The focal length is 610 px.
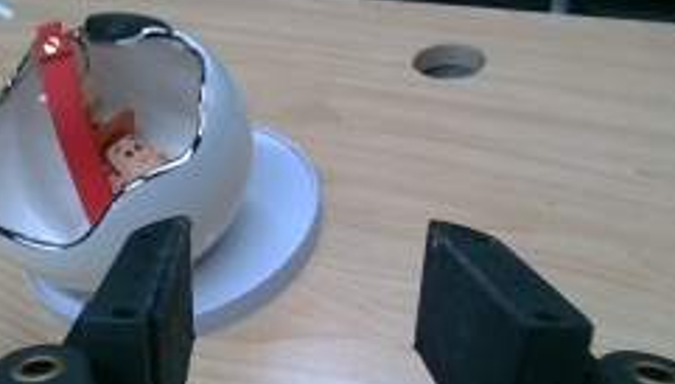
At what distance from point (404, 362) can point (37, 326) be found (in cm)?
18.3

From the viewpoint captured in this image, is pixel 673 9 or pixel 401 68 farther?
pixel 673 9

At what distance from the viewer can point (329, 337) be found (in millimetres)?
276

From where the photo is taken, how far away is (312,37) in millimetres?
497

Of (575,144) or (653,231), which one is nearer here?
(653,231)

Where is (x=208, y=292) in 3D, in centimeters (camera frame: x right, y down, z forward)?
(-6.1, 4.8, 28.2)

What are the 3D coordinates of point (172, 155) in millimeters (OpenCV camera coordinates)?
(-90, -20, 327)

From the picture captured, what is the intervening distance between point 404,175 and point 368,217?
41mm

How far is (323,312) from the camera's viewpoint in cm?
28.6

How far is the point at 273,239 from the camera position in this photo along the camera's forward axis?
12.08 inches

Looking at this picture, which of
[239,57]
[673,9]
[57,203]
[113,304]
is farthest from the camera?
[673,9]

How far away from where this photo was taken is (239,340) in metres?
0.276

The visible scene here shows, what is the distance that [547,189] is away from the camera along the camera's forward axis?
13.48 inches

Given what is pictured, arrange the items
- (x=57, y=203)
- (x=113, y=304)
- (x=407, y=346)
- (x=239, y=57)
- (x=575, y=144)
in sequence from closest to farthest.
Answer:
(x=113, y=304), (x=407, y=346), (x=57, y=203), (x=575, y=144), (x=239, y=57)

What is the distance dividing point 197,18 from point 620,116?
0.350 m

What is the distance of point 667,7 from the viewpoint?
1.858m

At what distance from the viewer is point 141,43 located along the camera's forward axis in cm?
26.2

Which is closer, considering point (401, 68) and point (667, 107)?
point (667, 107)

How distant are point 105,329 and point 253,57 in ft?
1.418

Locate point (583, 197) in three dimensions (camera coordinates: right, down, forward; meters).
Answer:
(0.126, 0.004, 0.335)

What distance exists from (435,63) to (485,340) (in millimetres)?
413

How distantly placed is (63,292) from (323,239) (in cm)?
13.7

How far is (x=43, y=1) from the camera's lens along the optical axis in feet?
2.028
